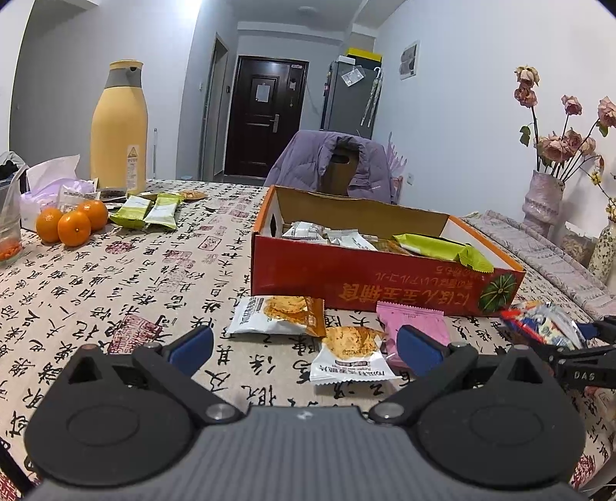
[INFO] camera range to the pink packet at pixel (425, 318) (metres): 0.258
[INFO] real distance point (308, 10) to the pink packet at pixel (425, 318) (metres): 4.322
[INFO] point (298, 92) distance from viewpoint (metres): 4.264
